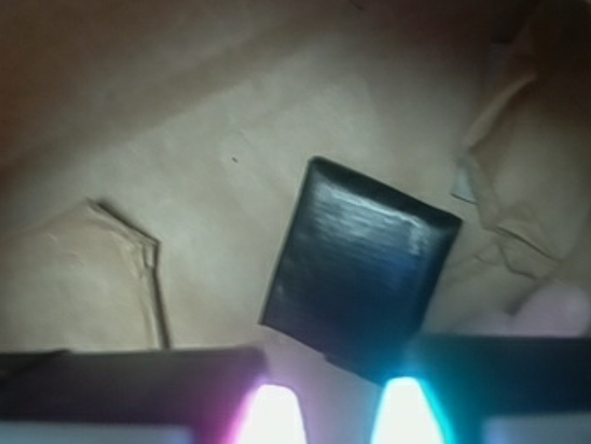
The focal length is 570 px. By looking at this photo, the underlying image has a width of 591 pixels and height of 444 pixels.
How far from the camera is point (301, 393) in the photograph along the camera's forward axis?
0.170m

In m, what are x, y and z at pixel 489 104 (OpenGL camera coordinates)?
(0.056, 0.033, -0.160)

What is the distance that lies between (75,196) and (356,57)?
9.4cm

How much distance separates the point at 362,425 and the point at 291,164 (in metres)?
0.079

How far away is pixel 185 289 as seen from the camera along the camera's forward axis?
172mm

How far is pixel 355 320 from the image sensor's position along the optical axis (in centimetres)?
15.5

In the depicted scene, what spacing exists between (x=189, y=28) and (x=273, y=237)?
0.216ft

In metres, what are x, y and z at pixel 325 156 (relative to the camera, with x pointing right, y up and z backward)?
(0.009, 0.019, -0.165)

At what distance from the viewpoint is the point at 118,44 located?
0.517 feet

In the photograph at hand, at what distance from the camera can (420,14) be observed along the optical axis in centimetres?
16.0

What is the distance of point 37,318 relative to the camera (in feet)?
0.579

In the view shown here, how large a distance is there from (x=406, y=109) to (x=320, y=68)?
0.091 feet

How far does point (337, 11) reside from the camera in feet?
0.533

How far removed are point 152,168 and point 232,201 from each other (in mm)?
26

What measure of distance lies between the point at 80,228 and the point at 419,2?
0.397 ft

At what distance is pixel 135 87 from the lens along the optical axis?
6.58 inches

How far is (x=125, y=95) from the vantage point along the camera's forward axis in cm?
16.7

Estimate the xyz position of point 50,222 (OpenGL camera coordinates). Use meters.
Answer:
(-0.075, 0.000, -0.174)
